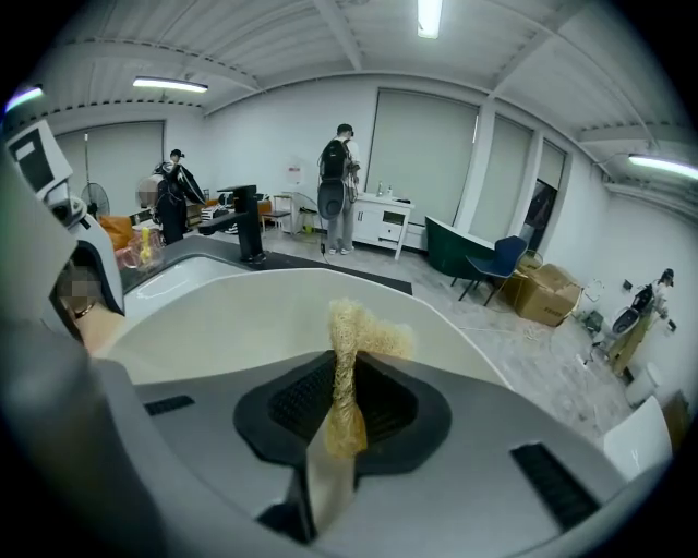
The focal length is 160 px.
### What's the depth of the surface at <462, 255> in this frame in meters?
1.90 m.

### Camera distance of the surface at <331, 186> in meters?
1.71 m.

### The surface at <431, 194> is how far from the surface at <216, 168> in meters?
4.64 m.

